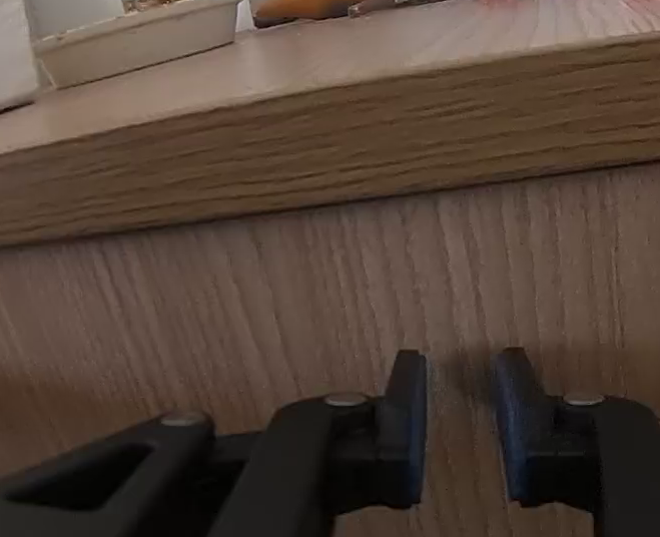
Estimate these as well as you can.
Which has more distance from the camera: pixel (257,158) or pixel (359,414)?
pixel (257,158)

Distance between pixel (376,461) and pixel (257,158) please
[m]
~0.081 m

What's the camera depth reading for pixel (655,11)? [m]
~0.156 m

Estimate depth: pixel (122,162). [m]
~0.163 m

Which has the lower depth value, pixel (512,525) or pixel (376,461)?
pixel (376,461)

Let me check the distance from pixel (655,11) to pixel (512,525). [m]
~0.129 m

